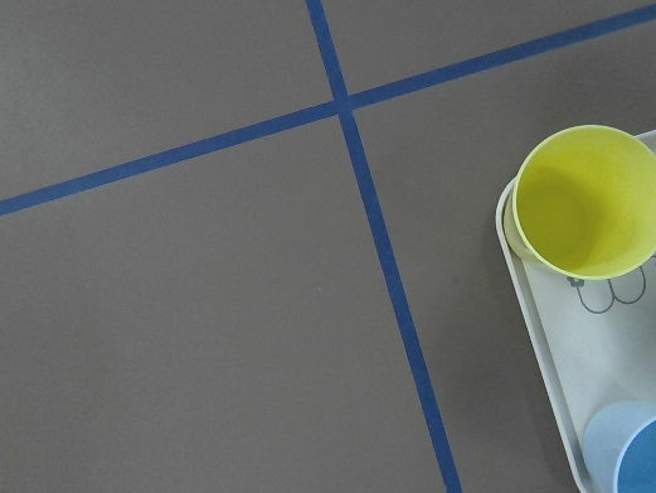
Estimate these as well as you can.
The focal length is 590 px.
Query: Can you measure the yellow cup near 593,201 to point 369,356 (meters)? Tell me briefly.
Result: Just about 0.168 metres.
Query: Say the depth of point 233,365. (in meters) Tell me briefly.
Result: Somewhere near 0.380 metres.
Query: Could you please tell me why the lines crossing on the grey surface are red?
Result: The crossing lines are actually blue, not red.
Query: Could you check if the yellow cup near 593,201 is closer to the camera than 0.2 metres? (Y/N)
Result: N
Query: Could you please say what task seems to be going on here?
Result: It may be a task of moving cups onto or off a white tray, though no action is visible yet.
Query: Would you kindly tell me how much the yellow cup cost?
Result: I'm afraid the photo can't show what the cup cost.
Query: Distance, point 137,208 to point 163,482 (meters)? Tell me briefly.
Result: I get 0.179 metres.
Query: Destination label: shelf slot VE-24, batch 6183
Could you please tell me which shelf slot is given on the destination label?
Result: Shelf slot VE-24.
